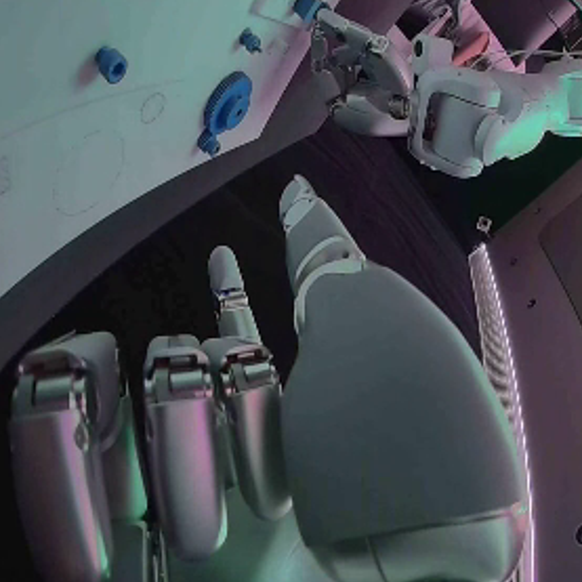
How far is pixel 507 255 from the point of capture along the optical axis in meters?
2.19

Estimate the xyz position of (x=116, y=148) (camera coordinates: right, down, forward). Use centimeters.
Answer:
(-13.3, -8.8, 18.4)

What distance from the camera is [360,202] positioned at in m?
1.64

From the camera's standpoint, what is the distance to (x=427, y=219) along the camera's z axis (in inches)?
90.26

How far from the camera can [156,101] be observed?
0.19 metres

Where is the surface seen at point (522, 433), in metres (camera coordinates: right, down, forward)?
(1.242, 0.606, 1.132)

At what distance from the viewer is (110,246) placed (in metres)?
0.28

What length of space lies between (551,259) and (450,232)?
1070 mm

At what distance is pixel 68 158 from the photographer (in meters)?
0.14

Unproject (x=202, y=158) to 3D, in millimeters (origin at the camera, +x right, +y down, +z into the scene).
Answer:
(-108, -130, 326)

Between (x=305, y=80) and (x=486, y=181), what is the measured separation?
9.321 ft

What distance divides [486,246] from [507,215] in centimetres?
36.5

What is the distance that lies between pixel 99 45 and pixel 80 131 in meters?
0.06

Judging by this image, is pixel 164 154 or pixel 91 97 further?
pixel 164 154

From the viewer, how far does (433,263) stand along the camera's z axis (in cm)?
197.2

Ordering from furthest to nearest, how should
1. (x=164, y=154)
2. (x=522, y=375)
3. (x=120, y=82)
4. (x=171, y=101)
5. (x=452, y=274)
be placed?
(x=452, y=274), (x=522, y=375), (x=164, y=154), (x=171, y=101), (x=120, y=82)

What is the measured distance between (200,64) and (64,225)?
14.9 cm

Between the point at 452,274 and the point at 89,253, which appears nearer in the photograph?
the point at 89,253

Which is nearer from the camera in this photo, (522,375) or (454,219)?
(522,375)

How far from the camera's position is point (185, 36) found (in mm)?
159

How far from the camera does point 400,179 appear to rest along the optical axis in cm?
226.2

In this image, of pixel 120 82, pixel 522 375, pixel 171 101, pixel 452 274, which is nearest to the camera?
pixel 120 82

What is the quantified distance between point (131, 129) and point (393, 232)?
1.77 meters
